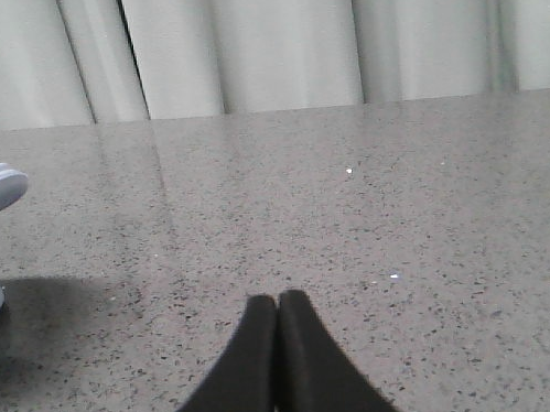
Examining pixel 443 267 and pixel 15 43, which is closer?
pixel 443 267

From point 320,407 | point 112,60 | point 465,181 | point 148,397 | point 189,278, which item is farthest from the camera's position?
point 112,60

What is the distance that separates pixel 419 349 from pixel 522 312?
0.182ft

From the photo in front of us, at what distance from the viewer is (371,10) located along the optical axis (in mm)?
593

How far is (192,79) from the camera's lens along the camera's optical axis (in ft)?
2.116

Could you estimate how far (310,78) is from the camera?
0.619 m

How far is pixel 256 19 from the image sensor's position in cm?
62.0

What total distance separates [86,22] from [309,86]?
10.95 inches

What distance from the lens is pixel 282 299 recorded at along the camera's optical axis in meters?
0.111

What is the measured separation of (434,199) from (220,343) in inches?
7.42

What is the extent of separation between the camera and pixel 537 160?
0.410 metres

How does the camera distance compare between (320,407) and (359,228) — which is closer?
(320,407)

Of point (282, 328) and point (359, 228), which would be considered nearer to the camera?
point (282, 328)

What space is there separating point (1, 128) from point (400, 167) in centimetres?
56.6

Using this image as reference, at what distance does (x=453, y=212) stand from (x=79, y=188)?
1.035 ft

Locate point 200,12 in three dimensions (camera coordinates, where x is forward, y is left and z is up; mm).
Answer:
(617, 86, 223)

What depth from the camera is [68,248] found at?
1.225 ft

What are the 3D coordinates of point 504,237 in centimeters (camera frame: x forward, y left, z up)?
(31.6, -13.4, -1.8)

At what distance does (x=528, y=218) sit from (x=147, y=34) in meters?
0.471

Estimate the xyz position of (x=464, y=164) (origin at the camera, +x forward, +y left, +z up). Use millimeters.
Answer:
(421, -148, 32)

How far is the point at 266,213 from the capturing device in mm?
386

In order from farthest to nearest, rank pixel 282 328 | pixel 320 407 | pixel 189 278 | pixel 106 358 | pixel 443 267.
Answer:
pixel 189 278 → pixel 443 267 → pixel 106 358 → pixel 282 328 → pixel 320 407

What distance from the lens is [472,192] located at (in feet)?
1.229
